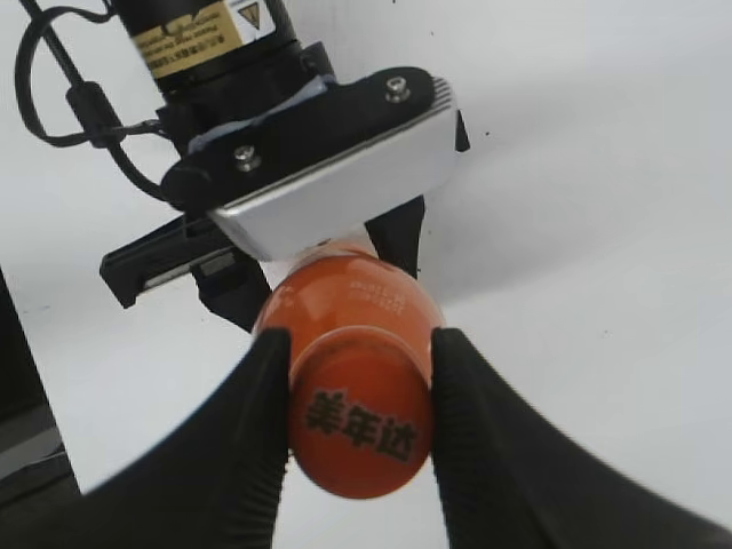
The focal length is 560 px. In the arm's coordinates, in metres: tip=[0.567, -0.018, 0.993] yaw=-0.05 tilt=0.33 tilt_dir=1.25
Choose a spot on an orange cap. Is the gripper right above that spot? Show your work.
Orange cap: pixel (363, 427)
Spot straight below the gripper: (363, 371)
Error right in the picture ≈ 0.000 m
Error up in the picture ≈ -0.011 m
Picture right, in the arm's axes = (cos(yaw), sin(yaw)) = (cos(-0.05), sin(-0.05)) = (0.999, -0.050)
Picture up, in the arm's axes = (-sin(yaw), cos(yaw)) = (0.050, 0.999)
Move = error right × picture right + error up × picture up = 0.000 × (0.999, -0.050) + (-0.011) × (0.050, 0.999) = (-0.001, -0.011) m
Goal = tip + move = (0.567, -0.018) + (-0.001, -0.011) = (0.566, -0.029) m
Length of the move = √((-0.001)² + (-0.011)²) = 0.011 m
Lined up (within 0.02 m)? 0.011 < 0.02, so yes
